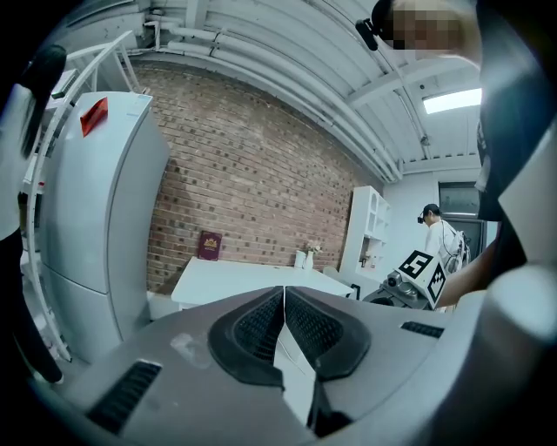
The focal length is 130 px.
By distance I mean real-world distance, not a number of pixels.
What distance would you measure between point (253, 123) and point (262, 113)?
6.69 inches

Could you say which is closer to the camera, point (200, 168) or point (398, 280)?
point (398, 280)

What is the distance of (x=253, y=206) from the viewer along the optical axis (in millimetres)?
1144

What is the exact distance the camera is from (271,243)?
125.6 centimetres

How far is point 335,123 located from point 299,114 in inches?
18.74

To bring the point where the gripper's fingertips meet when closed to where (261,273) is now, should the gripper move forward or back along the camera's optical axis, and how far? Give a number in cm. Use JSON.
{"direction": "forward", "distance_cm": 86.7}

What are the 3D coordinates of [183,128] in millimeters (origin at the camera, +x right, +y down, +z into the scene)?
(-800, -769, 792)

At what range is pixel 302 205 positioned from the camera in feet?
4.599

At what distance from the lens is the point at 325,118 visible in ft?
4.314

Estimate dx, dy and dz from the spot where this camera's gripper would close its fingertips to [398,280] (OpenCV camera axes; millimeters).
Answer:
(203, 53, 71)

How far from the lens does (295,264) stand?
4.355ft

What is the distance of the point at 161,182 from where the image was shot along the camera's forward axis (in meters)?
0.769

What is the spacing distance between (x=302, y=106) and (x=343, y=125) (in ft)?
1.862

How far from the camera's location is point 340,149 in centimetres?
170.4

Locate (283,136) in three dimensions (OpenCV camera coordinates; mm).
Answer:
(20, -903, 1237)

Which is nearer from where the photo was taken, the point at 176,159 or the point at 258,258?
the point at 176,159

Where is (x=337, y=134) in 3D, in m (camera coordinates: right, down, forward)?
(0.794, -1.253, 1.594)

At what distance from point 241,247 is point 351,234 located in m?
1.419

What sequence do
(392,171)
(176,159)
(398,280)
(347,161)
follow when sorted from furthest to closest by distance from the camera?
(392,171), (347,161), (176,159), (398,280)

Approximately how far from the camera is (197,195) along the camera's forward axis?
0.913 metres

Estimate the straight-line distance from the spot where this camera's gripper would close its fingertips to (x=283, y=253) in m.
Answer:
1.241

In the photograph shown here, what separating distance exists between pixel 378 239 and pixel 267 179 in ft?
6.479

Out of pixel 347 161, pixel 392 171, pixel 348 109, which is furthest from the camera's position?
pixel 392 171

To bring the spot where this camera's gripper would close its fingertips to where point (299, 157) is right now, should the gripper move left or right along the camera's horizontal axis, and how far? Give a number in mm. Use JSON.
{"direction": "right", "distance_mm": 194}

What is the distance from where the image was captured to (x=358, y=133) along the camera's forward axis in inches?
56.97

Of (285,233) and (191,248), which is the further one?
(285,233)

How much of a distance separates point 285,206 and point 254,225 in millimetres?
357
